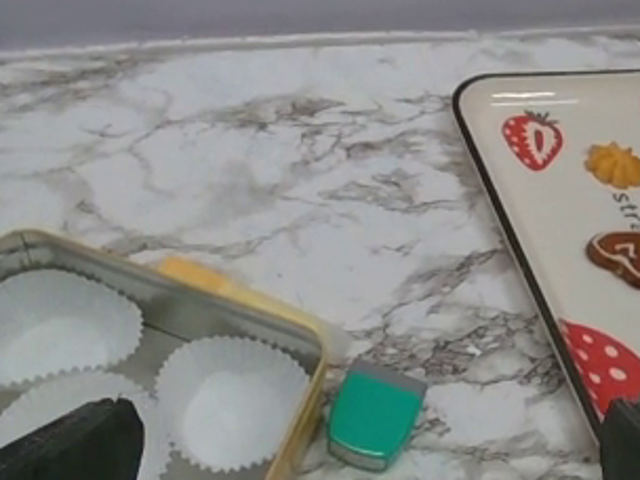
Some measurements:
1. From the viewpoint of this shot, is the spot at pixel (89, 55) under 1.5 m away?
yes
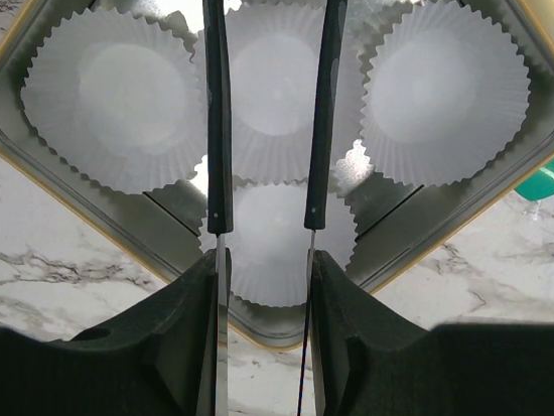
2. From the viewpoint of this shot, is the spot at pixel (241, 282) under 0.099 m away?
no
